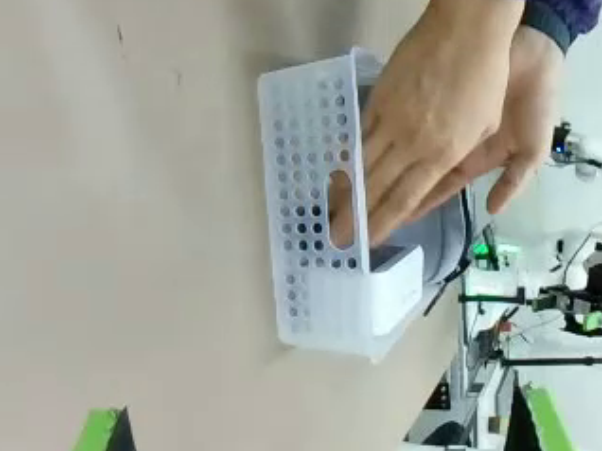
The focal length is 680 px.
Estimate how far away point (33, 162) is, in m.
0.279
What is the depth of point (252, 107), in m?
0.466
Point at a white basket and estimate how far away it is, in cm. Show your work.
Position in the image: (347, 302)
Endpoints: (351, 52), (378, 358)
Apparent span = √((378 - 351)² + (358 - 52)²) = 307 px
Real span ≈ 20.8 cm
Distance from the camera = focal length · real span / apparent span = 680 · 20.8 / 307 = 46.1 cm
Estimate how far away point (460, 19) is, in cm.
39.9
